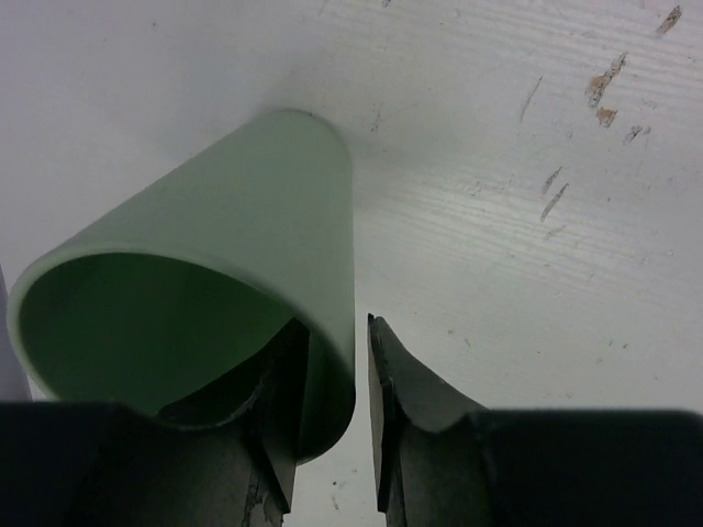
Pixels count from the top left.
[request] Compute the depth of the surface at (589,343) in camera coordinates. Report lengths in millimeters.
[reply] 240
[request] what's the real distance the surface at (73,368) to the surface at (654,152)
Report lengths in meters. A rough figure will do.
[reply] 0.23
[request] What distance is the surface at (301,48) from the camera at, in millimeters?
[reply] 186
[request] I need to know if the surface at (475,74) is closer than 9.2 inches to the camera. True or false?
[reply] true
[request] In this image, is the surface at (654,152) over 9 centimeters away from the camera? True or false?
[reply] true
